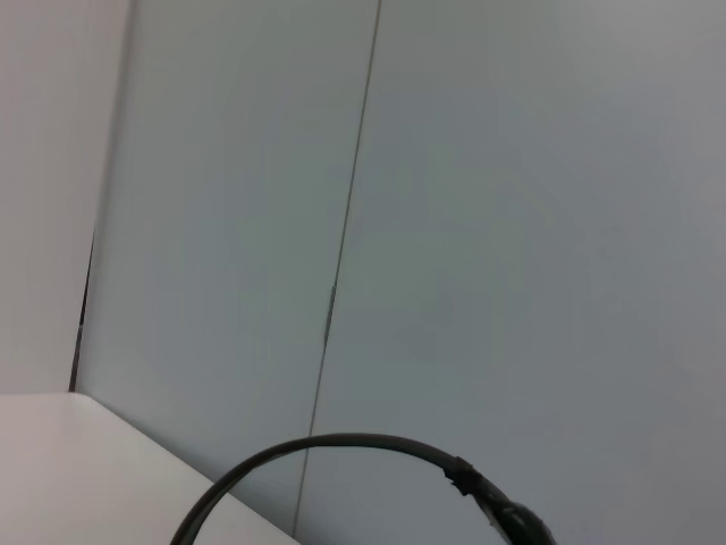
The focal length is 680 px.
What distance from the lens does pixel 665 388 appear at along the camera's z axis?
36.5 centimetres

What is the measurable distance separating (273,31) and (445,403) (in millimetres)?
364

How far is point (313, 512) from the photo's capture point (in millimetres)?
555

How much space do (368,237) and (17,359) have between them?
0.47m

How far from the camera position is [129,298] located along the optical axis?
0.75m

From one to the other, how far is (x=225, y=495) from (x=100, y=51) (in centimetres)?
48.9

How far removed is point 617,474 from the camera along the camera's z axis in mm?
380

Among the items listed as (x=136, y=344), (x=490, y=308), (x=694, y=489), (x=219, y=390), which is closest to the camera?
(x=694, y=489)

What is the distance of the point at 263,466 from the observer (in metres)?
0.60

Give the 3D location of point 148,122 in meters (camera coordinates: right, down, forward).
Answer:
(-0.239, -0.163, 0.743)

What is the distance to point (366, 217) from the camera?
0.53 m

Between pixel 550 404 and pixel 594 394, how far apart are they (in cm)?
2.9

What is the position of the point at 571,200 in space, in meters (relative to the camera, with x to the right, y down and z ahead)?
(0.119, -0.044, 0.411)

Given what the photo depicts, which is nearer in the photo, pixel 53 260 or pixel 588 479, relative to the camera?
pixel 588 479

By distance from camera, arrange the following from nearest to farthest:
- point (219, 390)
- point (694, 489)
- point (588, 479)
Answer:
point (694, 489), point (588, 479), point (219, 390)

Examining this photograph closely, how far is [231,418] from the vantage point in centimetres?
63.0

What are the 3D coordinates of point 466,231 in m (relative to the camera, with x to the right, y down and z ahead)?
(0.065, -0.029, 0.464)

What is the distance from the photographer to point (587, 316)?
399mm

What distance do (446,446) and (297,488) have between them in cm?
16.2

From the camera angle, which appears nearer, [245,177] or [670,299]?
[670,299]

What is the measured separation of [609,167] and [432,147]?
0.14 metres

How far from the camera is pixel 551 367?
1.354 ft

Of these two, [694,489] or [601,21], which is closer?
[694,489]
